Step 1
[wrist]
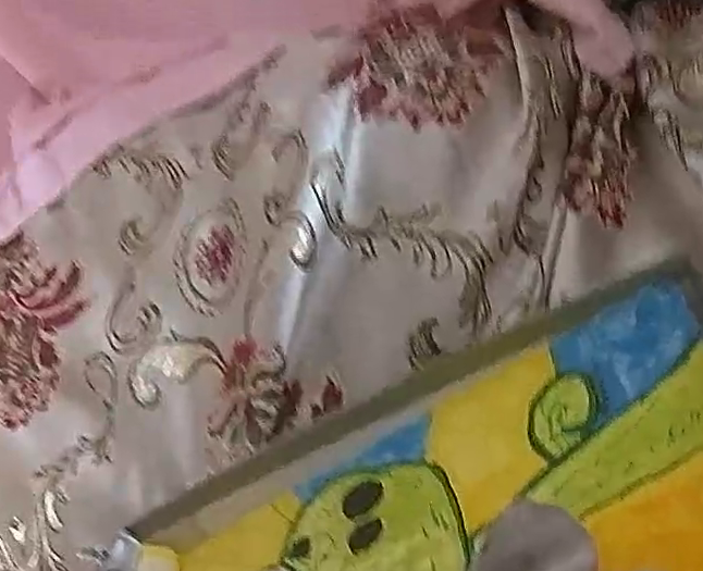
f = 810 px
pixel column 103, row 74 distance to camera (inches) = 31.6
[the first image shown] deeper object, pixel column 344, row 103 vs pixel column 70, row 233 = pixel column 70, row 233
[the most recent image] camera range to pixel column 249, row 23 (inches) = 32.3
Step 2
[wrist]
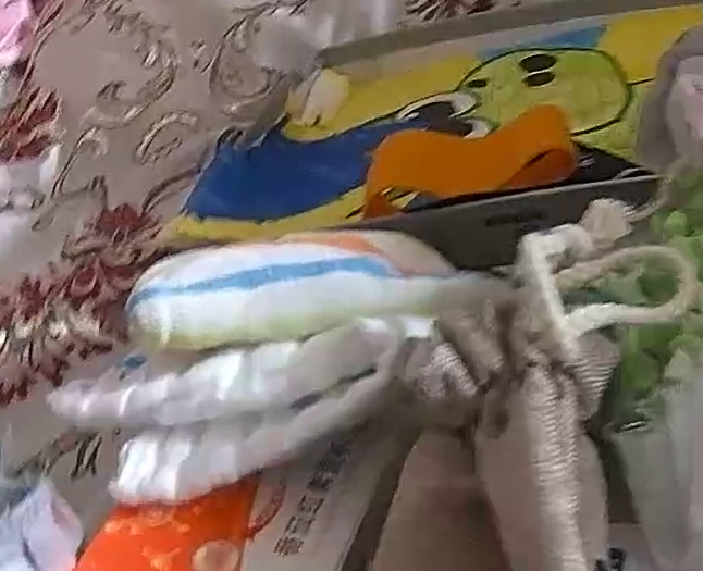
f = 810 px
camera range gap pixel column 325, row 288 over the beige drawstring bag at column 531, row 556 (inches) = 4.2
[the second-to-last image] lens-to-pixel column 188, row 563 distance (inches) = 16.9
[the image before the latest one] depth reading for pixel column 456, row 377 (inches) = 15.1
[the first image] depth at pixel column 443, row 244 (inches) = 17.8
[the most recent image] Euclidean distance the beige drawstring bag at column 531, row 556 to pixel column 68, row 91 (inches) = 23.5
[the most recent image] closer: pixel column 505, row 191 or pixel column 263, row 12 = pixel column 505, row 191
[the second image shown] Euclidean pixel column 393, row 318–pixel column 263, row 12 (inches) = 17.6
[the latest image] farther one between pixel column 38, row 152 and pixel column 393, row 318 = pixel column 38, row 152
